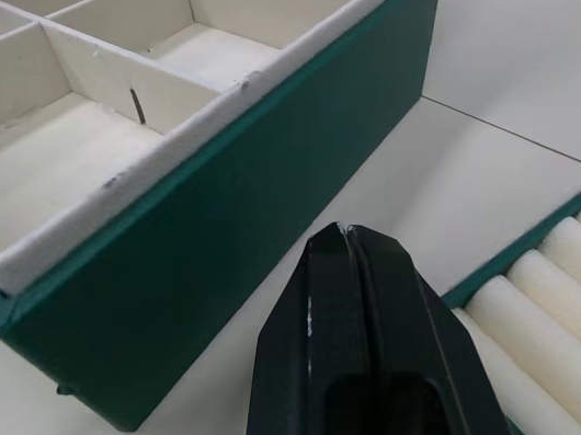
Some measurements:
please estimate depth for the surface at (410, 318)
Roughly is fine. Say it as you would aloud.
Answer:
six centimetres
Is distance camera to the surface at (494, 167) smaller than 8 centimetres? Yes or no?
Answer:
no
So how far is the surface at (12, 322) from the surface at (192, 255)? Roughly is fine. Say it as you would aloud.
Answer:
four centimetres
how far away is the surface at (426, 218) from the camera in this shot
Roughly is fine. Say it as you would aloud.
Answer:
fifteen centimetres
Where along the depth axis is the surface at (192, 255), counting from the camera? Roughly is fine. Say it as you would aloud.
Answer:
ten centimetres
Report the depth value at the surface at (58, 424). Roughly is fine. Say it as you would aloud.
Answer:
eleven centimetres
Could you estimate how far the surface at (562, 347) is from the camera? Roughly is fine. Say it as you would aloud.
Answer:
ten centimetres
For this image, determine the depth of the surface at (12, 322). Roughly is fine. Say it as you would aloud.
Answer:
seven centimetres
